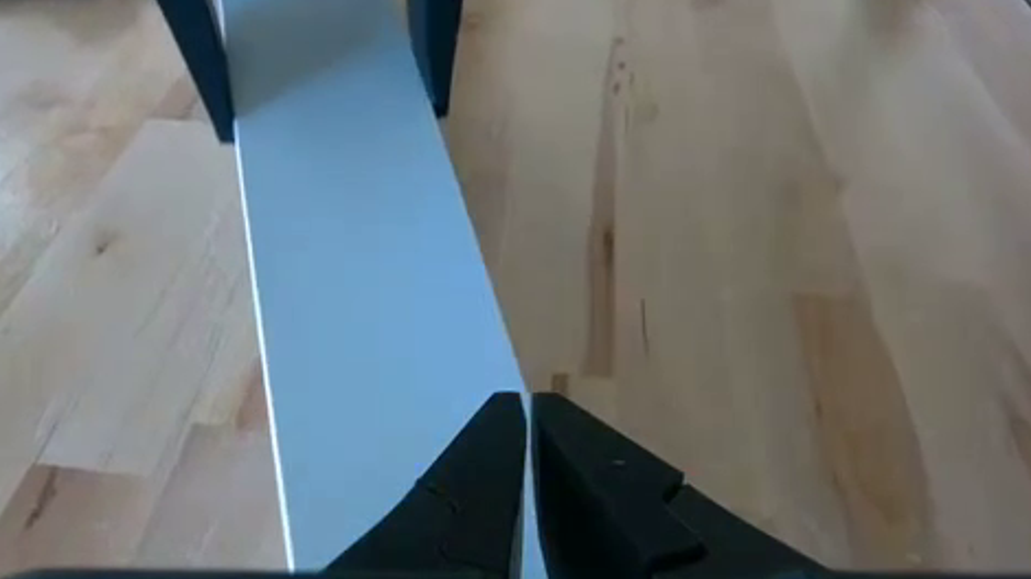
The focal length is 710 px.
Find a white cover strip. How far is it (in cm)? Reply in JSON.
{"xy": [384, 338], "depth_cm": 14.1}
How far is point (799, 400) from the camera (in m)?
0.22
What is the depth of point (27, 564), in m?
0.19
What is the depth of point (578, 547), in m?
0.08
